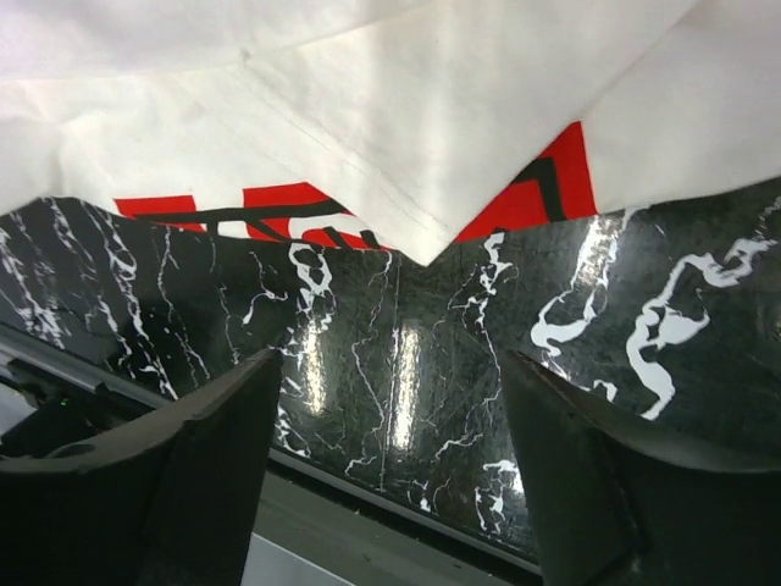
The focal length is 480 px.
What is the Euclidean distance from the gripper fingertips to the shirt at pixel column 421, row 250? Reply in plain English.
It measures 7.0 centimetres.
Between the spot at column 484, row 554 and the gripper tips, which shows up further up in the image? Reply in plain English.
In the image, the gripper tips appear further up.
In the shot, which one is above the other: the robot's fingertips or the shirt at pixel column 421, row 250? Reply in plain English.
The shirt at pixel column 421, row 250 appears above the robot's fingertips in the shot.
